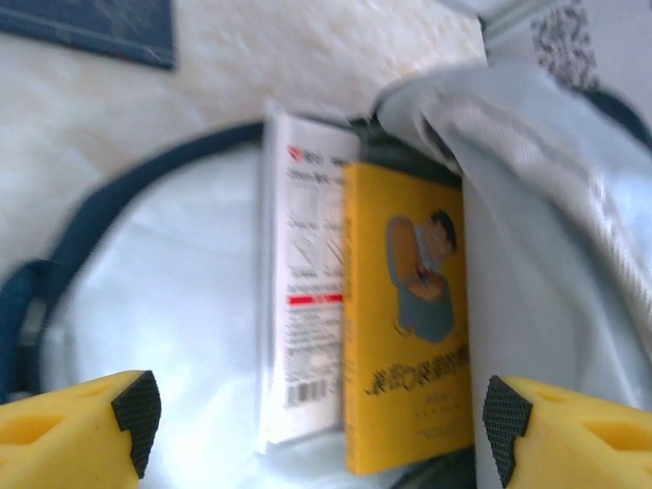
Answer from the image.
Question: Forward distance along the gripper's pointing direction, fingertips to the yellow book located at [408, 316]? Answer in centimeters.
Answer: 17.6 cm.

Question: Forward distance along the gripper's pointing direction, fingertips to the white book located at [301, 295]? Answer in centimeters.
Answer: 16.2 cm.

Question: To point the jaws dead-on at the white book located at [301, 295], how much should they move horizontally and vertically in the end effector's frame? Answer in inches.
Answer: Left 0.6 in; down 3.0 in.

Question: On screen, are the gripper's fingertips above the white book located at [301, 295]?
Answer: No.

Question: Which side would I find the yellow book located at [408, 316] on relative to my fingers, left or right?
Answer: Right.

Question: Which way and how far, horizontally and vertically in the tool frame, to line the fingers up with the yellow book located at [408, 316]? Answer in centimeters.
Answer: Right 6.4 cm; down 10.4 cm.

